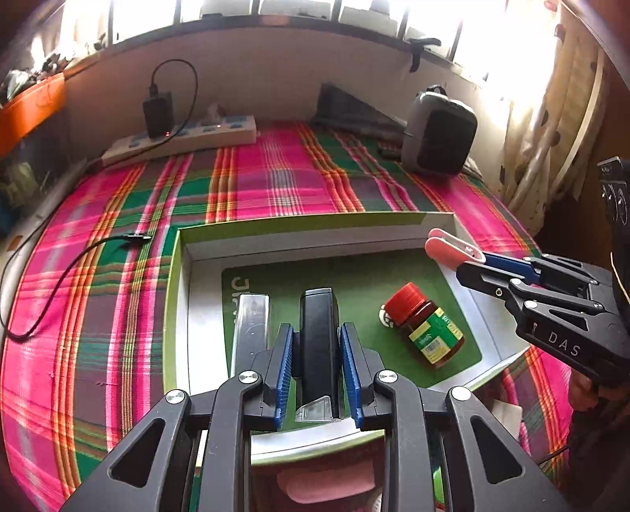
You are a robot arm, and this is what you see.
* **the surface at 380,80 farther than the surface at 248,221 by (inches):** 7.6
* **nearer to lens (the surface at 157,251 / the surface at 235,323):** surface at 235,323
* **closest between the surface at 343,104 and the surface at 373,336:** surface at 373,336
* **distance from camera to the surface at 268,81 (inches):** 12.9
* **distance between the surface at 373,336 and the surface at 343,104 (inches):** 16.0
